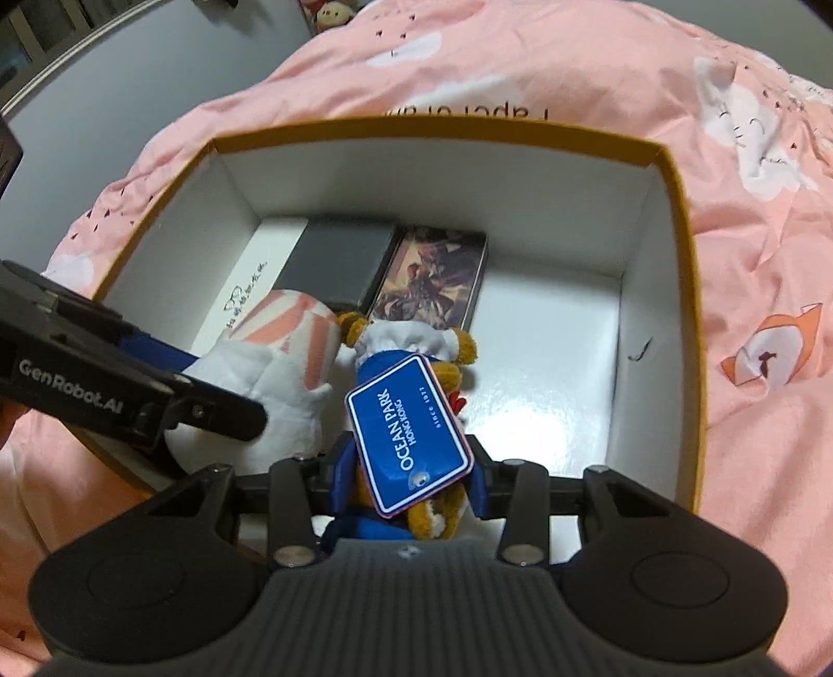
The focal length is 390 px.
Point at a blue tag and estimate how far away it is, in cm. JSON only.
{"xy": [415, 450], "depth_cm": 12.4}
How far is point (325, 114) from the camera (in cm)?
36.5
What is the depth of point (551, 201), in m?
0.20
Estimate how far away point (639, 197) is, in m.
0.18
